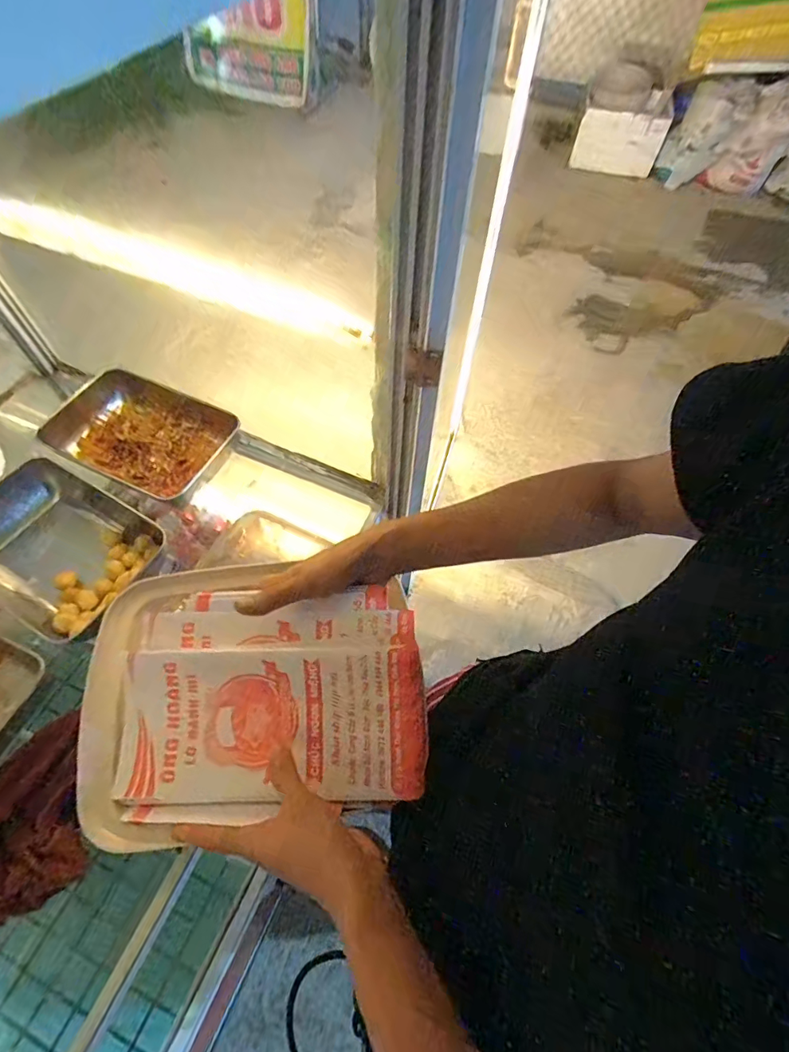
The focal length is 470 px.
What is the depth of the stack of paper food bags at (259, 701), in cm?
40.0
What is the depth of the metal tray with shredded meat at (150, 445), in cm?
60.3
